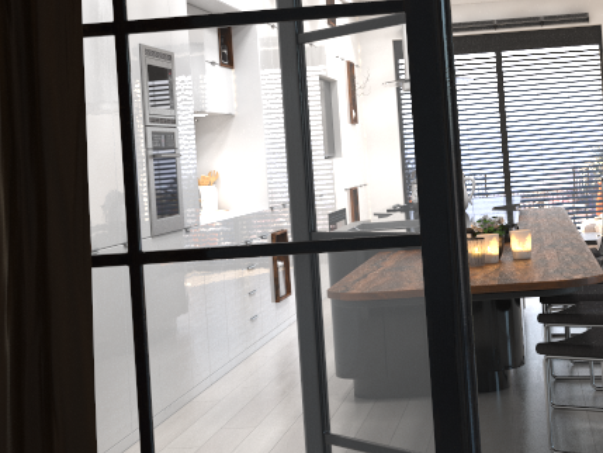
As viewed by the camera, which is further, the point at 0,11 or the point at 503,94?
the point at 503,94

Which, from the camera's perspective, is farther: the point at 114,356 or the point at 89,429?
the point at 114,356

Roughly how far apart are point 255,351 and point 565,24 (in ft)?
41.8

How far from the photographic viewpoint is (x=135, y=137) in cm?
282

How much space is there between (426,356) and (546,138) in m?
12.8

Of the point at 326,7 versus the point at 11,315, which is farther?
the point at 326,7

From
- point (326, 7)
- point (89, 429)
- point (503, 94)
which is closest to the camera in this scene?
point (89, 429)

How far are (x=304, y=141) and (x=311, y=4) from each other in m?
0.30

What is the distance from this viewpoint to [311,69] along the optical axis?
2.74 metres

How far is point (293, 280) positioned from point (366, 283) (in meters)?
0.16

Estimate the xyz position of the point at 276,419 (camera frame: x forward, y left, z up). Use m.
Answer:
(2.80, 0.05, -0.42)

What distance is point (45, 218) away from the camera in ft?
8.10

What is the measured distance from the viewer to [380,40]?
2.71m

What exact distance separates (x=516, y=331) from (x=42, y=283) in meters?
4.33

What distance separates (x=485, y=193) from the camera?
603 inches

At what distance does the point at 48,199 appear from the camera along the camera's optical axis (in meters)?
2.46

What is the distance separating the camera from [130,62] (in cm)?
281

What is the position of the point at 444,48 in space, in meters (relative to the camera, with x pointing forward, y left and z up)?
(2.66, -0.31, 0.38)

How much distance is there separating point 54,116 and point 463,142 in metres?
13.3

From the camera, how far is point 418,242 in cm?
271

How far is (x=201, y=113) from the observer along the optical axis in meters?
2.79

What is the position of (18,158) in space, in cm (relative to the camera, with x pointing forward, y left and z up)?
(252, 55, 14)

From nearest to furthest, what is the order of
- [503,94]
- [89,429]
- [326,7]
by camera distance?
[89,429]
[326,7]
[503,94]
